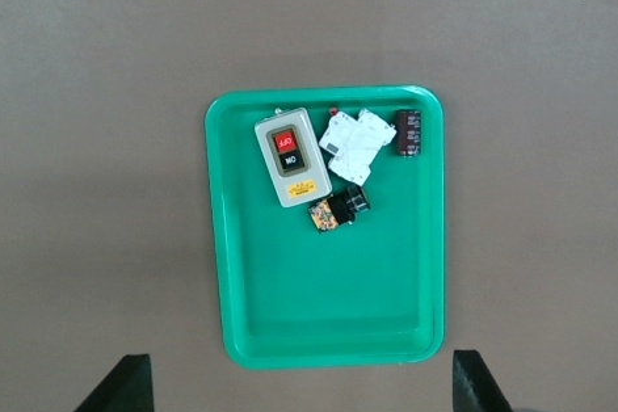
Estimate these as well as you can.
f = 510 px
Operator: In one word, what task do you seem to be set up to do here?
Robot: Picking
Operator: How wide must the gripper open to fit around the green tray at (x=333, y=309)? Roughly is fine.
Robot: 27cm
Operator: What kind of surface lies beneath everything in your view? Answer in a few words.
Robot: A plain, grey-brown flat surface.
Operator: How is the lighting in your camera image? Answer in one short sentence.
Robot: The lighting is soft and fairly even, with only faint shadows.
